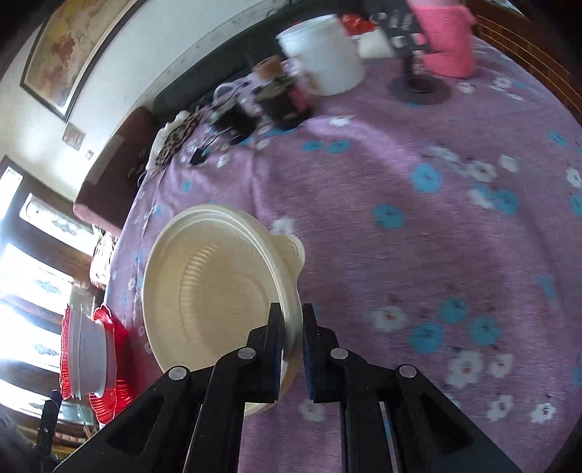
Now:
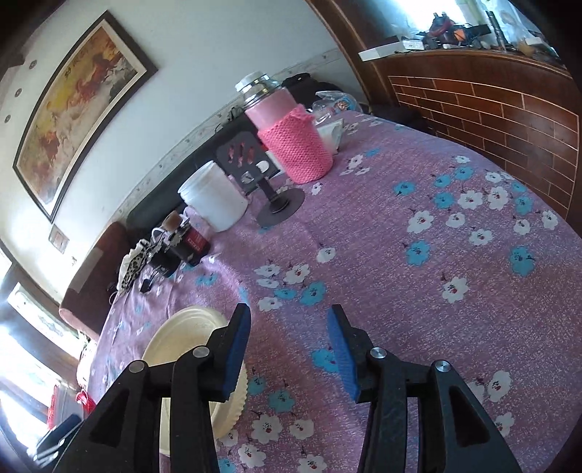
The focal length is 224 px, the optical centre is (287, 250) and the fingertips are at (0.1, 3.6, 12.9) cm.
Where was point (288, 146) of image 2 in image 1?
[449, 33]
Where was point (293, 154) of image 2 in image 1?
[449, 43]
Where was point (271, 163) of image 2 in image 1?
[428, 40]
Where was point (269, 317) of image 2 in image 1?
[491, 217]
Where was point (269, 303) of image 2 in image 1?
[486, 199]
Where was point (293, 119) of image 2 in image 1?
[461, 14]
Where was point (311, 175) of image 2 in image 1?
[455, 72]
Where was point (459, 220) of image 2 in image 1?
out of view
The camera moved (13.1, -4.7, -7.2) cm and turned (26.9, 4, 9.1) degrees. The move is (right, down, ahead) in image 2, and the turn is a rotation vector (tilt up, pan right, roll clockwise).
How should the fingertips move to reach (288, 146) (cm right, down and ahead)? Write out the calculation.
Same point in image 1: (449, 33)
Lens distortion: too large to triangulate
Estimated depth ≈ 28.4 cm
Right of the camera ≈ 0.2 cm
Down from the camera ≈ -14.4 cm
Offset = (right, down, depth) − fingertips = (0.2, -14.4, 28.4) − (0.1, 3.6, 12.9) = (0.1, -18.0, 15.5) cm
Between the fingers? no
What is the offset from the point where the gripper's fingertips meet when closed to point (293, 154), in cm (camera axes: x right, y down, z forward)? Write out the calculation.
Same point in image 1: (449, 43)
Lens distortion: too large to triangulate
Estimated depth ≈ 29.4 cm
Right of the camera ≈ 0.8 cm
Down from the camera ≈ -13.5 cm
Offset = (right, down, depth) − fingertips = (0.8, -13.5, 29.4) − (0.1, 3.6, 12.9) = (0.7, -17.1, 16.5) cm
Between the fingers? no
